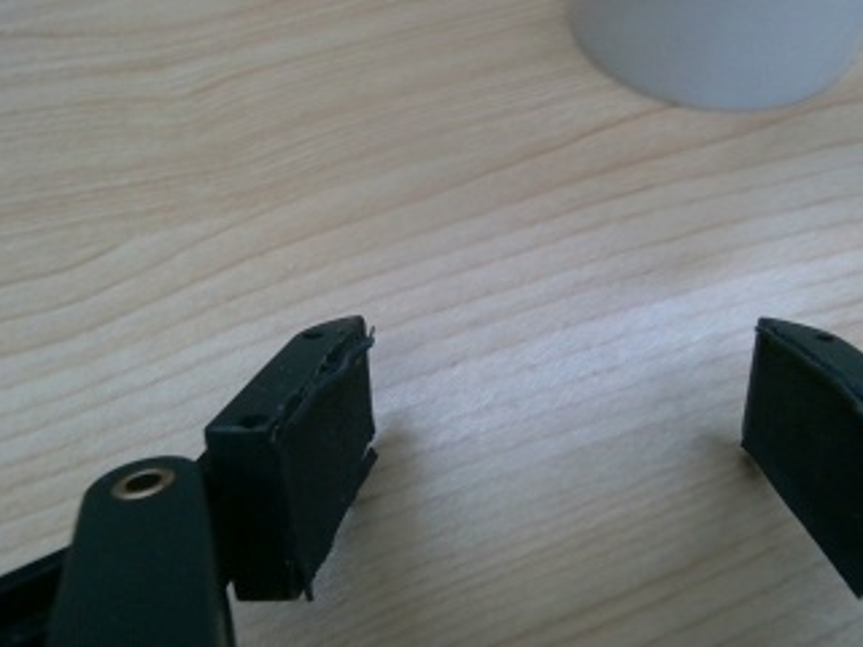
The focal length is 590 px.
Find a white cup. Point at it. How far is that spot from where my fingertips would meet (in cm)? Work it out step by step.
Where the fingertips would meet: at (551, 362), depth: about 11.4 cm
White cup: at (721, 55), depth: about 14.2 cm
Ahead = object depth - fingertip depth = 14.2 - 11.4 = 2.8 cm
Right of the fingertips: about 4.4 cm
Down from the fingertips: about -7.3 cm
Total distance = sqrt(ahead^2 + right^2 + down^2) = sqrt(2.8^2 + 4.4^2 + (-7.3)^2) = 9.0 cm
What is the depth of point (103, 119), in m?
0.156
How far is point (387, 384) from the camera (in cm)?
11.7
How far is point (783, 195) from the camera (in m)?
0.140
